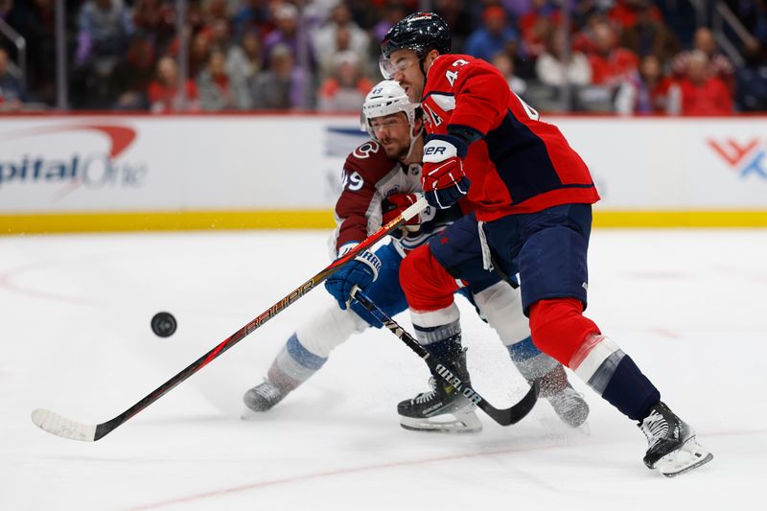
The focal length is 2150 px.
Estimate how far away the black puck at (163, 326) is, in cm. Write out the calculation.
Endpoints: (149, 324), (177, 324)
Real size ≈ 7.7 cm
Size in the image = 177 - 149 = 28 px
Depth = focal length × real size / size in the image = 2150 × 7.7 / 28 = 591.2 cm
